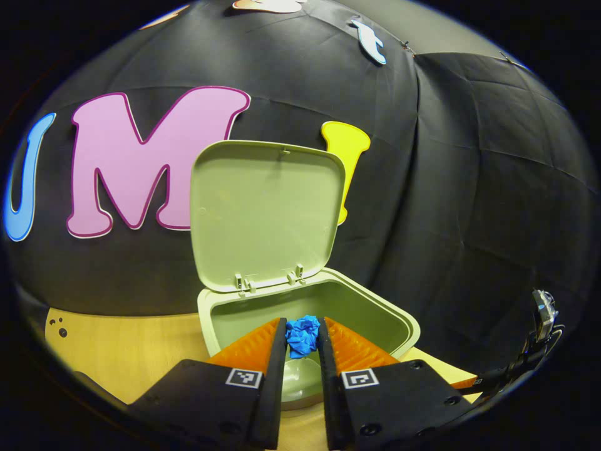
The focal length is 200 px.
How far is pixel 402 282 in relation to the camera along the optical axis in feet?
2.24

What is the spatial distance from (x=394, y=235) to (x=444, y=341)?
0.59 meters

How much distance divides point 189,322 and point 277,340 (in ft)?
1.62

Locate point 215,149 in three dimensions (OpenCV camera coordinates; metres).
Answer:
(-0.088, -0.090, 0.181)

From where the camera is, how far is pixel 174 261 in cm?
34.4

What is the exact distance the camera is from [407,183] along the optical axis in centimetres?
62.9

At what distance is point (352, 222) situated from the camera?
536mm

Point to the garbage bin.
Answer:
(387, 312)

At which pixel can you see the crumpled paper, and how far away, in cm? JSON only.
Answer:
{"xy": [302, 335], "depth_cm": 11.2}

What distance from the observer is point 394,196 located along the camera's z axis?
1.975ft

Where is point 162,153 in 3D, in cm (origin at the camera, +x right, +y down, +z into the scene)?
(-23.1, -14.0, 25.8)

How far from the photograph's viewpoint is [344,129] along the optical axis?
0.41 metres

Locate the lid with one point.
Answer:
(265, 213)

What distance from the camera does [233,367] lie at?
0.07 m

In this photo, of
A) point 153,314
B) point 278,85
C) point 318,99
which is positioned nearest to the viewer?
point 278,85

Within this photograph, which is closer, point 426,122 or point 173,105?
point 173,105

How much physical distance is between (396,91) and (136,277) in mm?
890

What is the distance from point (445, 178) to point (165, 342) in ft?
3.27

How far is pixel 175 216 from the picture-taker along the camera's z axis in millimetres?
310

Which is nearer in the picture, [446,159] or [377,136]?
[377,136]
